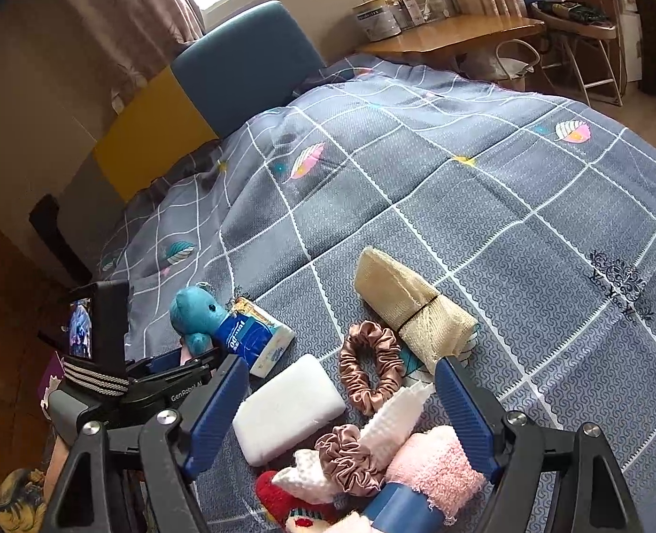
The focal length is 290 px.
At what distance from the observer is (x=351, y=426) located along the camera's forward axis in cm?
15.4

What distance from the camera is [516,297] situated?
0.184 metres

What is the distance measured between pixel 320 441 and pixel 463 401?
117mm

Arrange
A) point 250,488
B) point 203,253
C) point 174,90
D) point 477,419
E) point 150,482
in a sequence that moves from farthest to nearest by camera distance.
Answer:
1. point 174,90
2. point 203,253
3. point 250,488
4. point 477,419
5. point 150,482

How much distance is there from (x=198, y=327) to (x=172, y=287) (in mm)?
242

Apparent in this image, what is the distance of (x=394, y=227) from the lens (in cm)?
28.1

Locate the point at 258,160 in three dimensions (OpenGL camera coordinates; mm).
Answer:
(-117, 179, -454)

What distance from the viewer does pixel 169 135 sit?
0.710 meters

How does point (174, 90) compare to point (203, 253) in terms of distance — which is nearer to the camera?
point (203, 253)

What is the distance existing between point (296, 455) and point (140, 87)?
1160mm

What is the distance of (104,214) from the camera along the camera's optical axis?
780 mm

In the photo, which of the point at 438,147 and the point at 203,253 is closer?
the point at 438,147

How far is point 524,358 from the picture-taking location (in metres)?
0.157

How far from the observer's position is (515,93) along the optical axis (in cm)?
38.2

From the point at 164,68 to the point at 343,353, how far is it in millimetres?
970

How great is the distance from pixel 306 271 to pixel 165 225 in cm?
43.8

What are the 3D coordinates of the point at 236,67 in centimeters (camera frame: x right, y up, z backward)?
(-26.6, 57.2, -65.3)

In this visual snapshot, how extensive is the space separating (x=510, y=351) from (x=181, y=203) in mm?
688

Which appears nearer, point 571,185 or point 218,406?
point 218,406

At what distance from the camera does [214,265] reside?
0.381 m

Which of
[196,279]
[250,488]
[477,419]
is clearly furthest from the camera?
[196,279]

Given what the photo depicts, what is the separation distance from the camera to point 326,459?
141 mm

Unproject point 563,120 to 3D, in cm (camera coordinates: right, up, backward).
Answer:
(30.9, 20.1, -24.9)
